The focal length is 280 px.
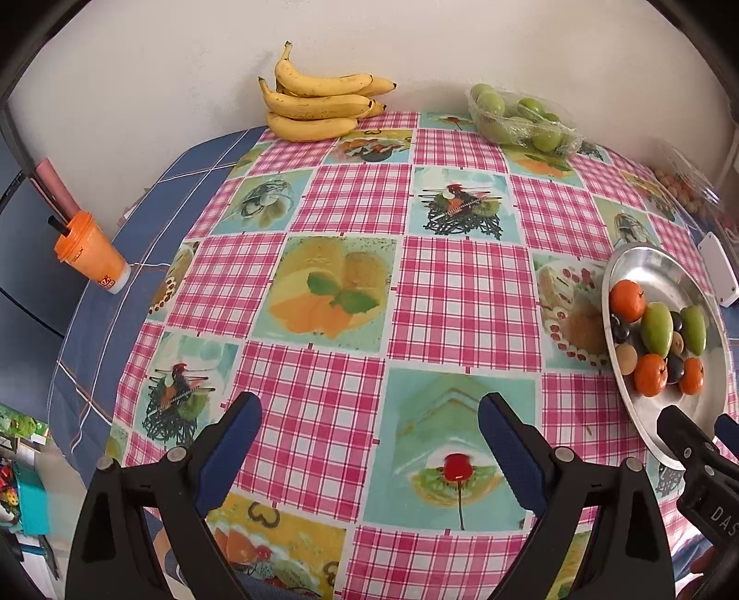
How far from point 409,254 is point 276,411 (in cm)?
17.7

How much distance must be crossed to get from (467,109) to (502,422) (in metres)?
0.52

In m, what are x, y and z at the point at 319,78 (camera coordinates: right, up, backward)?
(-0.076, 0.375, -0.323)

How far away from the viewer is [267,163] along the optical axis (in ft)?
1.23

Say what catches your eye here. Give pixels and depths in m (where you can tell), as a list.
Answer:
- pink checked tablecloth (319, 402): 0.201 m
- dark straw (58, 225)

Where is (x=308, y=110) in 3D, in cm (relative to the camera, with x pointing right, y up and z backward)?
(-9.3, 32.2, -34.8)

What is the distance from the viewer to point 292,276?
0.851 feet

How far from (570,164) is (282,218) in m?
0.42

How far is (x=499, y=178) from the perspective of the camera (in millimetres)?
290

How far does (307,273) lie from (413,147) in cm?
23.7

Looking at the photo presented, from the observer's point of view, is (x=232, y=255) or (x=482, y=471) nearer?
(x=482, y=471)

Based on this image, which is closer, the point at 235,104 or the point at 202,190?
the point at 202,190

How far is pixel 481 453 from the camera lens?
16.7 centimetres

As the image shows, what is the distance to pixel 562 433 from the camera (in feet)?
0.53

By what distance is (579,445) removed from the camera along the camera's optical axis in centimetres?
15.3

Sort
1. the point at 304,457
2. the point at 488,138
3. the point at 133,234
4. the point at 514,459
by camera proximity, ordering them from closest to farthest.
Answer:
the point at 514,459
the point at 304,457
the point at 488,138
the point at 133,234

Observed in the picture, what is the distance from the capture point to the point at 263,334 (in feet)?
0.77

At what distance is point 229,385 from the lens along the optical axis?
216mm
